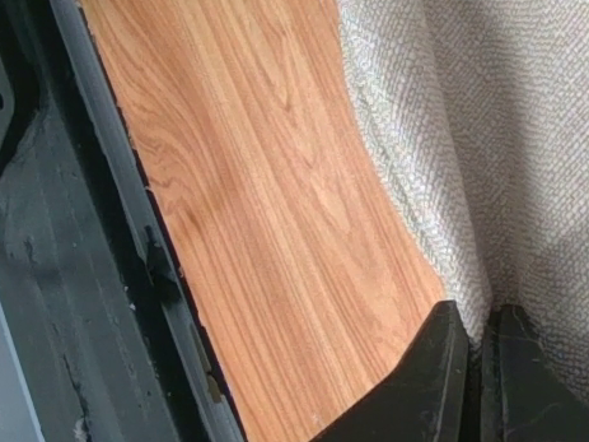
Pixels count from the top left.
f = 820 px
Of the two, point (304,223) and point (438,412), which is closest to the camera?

point (438,412)

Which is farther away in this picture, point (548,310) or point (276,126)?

point (276,126)

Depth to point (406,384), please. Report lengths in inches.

around 4.0 inches

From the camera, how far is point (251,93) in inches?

around 8.6 inches

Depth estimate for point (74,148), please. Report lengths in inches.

around 12.6 inches

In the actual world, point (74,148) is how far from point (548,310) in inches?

around 8.8 inches

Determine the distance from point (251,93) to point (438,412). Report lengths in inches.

around 5.6 inches

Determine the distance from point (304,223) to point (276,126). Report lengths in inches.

around 1.0 inches

